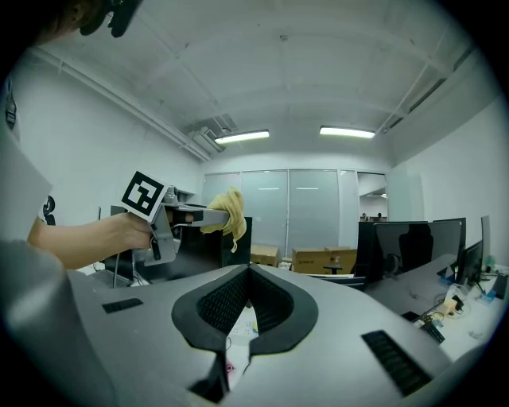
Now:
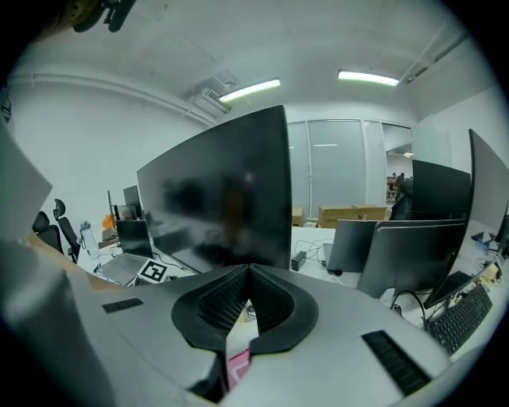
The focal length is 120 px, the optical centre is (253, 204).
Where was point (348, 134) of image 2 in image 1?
[325, 183]
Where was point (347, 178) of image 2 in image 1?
[322, 222]
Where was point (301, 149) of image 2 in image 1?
[282, 194]
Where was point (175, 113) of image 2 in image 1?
[174, 143]
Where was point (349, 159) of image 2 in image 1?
[324, 205]
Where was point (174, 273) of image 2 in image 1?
hidden
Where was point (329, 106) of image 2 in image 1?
[310, 157]
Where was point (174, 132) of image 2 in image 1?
[170, 161]
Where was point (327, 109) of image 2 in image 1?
[308, 159]
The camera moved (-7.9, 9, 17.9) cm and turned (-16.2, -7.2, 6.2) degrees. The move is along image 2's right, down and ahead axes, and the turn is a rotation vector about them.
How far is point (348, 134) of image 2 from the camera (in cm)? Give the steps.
Same point in image 1: (325, 183)
Lens distortion: too large to triangulate
Depth by eye ≈ 184.7 cm
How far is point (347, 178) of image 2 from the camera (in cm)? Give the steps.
Same point in image 1: (322, 222)
Lens distortion: too large to triangulate
Depth by eye ≈ 204.7 cm
